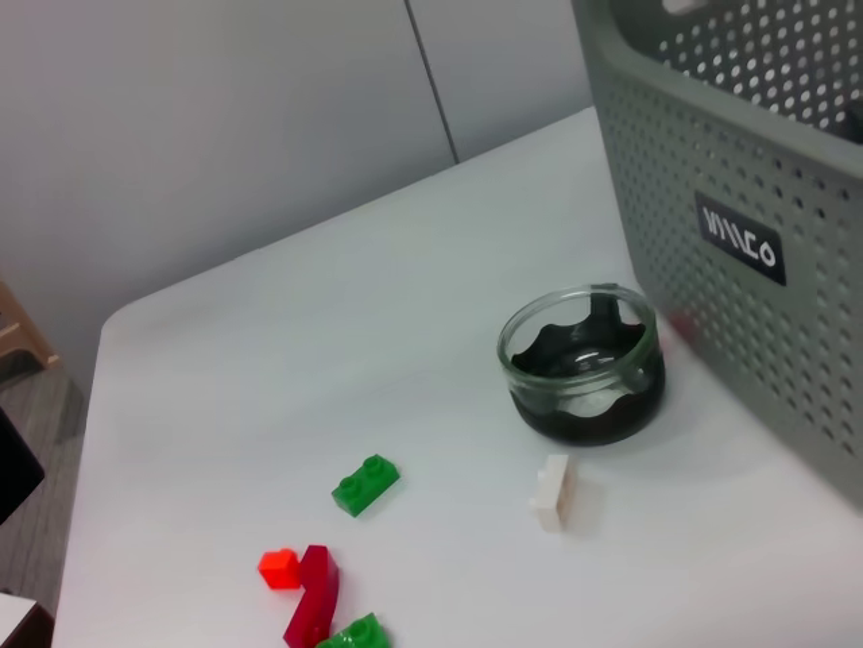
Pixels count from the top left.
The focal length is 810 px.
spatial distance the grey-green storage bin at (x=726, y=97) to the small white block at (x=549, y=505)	17.4 cm
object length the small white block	3.4 cm
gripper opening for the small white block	1.6 cm
